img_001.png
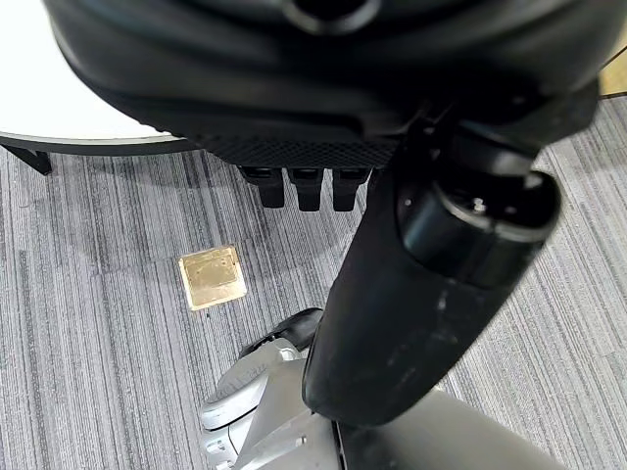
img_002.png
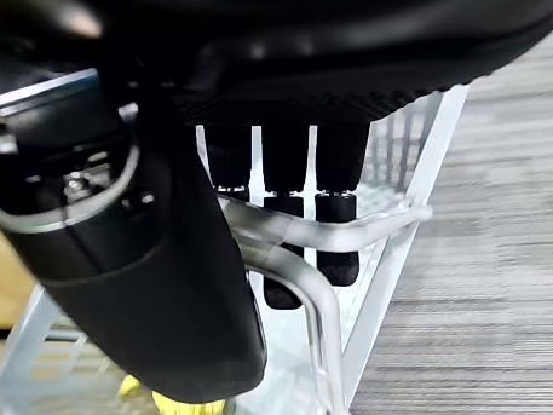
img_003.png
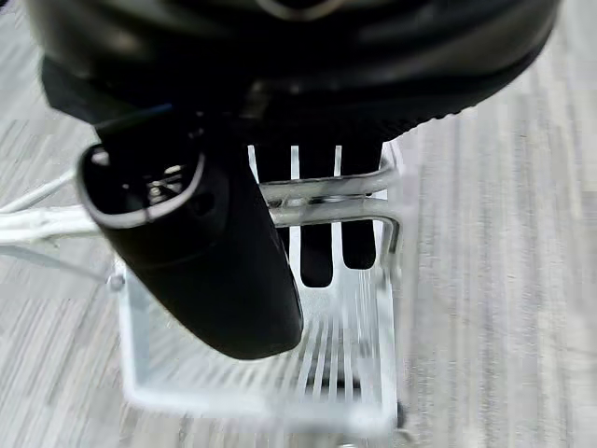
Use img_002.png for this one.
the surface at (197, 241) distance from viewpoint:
64 millimeters
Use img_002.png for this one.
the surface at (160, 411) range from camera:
326 millimeters
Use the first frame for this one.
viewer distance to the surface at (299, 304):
621 millimeters
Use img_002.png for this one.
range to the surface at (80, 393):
296 millimeters
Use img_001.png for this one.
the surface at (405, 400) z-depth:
75 millimeters
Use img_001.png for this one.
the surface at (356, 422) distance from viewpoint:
87 millimeters
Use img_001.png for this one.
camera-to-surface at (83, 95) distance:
289 millimeters
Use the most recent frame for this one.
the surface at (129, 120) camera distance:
50 millimeters
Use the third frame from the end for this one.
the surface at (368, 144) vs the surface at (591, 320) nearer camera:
the surface at (368, 144)
